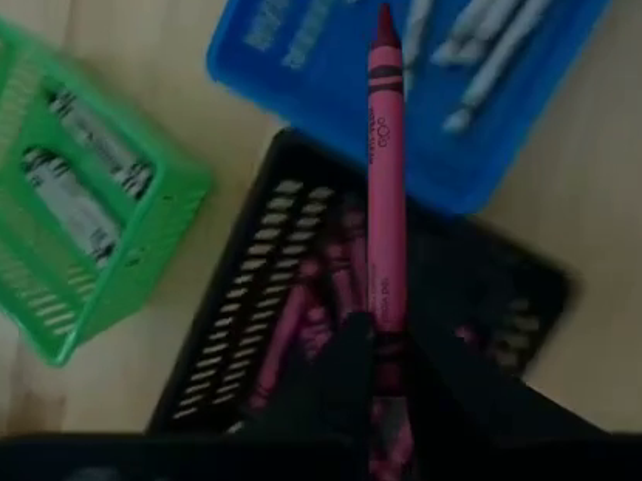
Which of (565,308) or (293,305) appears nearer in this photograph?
(565,308)

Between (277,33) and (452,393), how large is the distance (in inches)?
6.80

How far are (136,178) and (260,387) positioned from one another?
0.12 meters

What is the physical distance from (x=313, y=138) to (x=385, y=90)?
7.0 centimetres

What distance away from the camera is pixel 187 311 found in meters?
0.27

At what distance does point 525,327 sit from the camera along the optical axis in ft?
0.54

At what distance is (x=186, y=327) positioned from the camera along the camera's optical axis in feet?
0.88

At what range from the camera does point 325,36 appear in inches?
8.76

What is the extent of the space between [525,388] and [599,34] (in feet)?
0.57

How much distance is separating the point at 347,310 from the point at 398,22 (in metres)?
0.13

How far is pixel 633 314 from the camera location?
18.6cm

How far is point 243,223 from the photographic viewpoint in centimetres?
18.9

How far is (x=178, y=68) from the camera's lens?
0.26m

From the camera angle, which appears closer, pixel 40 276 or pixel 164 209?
pixel 164 209

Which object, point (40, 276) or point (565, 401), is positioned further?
point (40, 276)

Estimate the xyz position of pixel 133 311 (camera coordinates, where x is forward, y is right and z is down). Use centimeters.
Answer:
(26.9, -9.9, 3.8)

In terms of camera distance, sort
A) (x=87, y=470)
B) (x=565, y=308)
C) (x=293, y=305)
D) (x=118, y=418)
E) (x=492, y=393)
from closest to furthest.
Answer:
(x=87, y=470), (x=492, y=393), (x=565, y=308), (x=293, y=305), (x=118, y=418)

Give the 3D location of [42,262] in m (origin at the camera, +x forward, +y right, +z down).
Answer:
(0.273, -0.149, 0.012)

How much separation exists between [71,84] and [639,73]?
22.8 centimetres

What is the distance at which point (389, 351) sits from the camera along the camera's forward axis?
0.311 ft

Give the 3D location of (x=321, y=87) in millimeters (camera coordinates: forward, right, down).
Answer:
(228, 0, -69)

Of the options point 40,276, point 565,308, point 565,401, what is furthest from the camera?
point 40,276

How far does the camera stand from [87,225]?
0.28m
